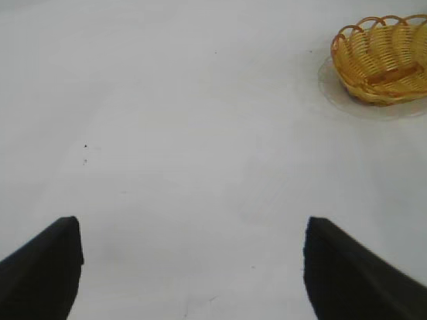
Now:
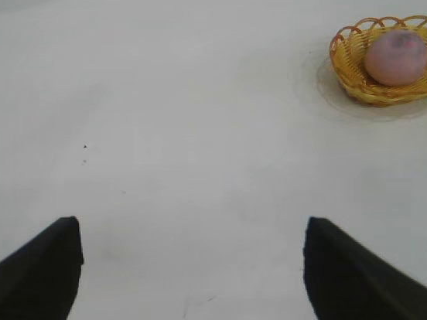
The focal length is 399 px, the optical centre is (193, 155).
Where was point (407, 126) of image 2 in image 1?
[409, 125]
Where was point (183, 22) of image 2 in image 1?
[184, 21]
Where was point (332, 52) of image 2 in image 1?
[333, 51]
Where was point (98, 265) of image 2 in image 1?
[98, 265]
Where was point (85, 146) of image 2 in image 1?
[85, 145]
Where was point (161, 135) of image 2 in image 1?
[161, 135]
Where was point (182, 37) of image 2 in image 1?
[182, 36]
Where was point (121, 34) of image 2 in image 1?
[121, 33]
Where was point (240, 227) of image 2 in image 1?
[241, 227]
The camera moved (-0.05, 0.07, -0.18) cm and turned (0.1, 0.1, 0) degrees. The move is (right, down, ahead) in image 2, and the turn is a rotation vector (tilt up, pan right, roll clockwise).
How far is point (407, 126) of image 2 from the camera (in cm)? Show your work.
In image 1: (409, 125)
Lens distortion: small
With the camera's turn undone = (409, 125) rotated by (-0.1, -0.1, 0) degrees = (408, 126)
Shift in x = 408 - 407 = 1 px, too small to triangulate
Depth ≈ 43.5 cm
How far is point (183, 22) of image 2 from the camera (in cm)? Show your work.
In image 1: (184, 21)
Lens distortion: small
With the camera's turn undone = (184, 21) rotated by (-0.1, -0.1, 0) degrees = (183, 22)
Shift in x = 183 - 183 = 0 px, too small to triangulate
Depth ≈ 54.8 cm
